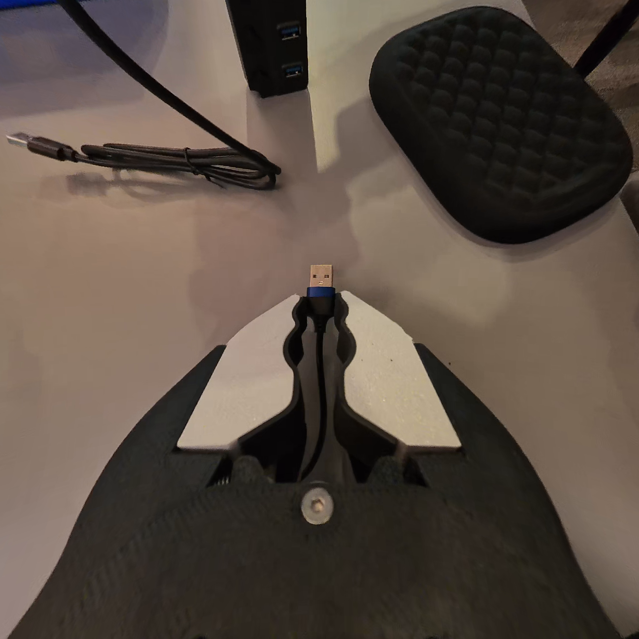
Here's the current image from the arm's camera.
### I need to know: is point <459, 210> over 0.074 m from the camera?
Yes

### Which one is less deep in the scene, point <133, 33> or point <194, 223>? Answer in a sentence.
That would be point <194, 223>.

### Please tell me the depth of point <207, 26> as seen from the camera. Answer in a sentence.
I'd say 0.225 m.

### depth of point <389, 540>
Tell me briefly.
Close to 0.045 m.

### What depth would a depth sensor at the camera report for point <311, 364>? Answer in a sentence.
Its depth is about 0.160 m.

